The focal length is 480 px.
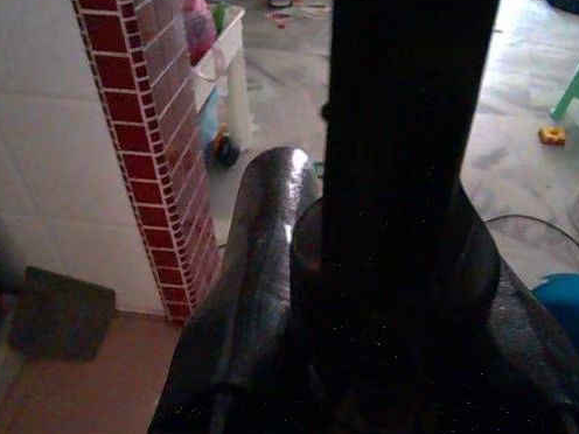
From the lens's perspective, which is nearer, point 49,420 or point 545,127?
point 49,420

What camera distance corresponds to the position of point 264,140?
144.8 centimetres

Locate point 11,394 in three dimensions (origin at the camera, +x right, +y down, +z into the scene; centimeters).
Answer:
(-48.1, 30.8, 88.6)

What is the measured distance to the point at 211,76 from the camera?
977mm

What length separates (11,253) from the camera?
942 mm

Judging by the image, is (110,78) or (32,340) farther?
(32,340)

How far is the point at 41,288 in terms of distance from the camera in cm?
94.5

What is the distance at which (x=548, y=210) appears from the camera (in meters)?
1.20

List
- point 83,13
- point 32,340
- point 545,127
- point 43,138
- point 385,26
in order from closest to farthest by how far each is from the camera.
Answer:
point 385,26
point 83,13
point 43,138
point 32,340
point 545,127

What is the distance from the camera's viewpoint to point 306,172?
9.6cm

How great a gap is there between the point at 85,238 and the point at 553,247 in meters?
1.02

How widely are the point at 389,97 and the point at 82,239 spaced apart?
90.1 cm

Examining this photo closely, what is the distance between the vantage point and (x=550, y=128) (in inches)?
56.24

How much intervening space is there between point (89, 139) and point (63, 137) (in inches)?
1.58

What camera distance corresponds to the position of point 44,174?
2.554 feet

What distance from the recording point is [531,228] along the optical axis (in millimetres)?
1155

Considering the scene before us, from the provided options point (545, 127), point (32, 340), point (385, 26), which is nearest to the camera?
point (385, 26)

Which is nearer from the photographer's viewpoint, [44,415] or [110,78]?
[110,78]

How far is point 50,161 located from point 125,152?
14.1cm

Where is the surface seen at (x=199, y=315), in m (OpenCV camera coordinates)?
(-0.012, 0.013, 0.068)

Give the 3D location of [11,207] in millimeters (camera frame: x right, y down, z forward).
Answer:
(-473, -19, 852)

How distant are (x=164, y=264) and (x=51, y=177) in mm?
226

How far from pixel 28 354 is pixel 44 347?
0.03 metres
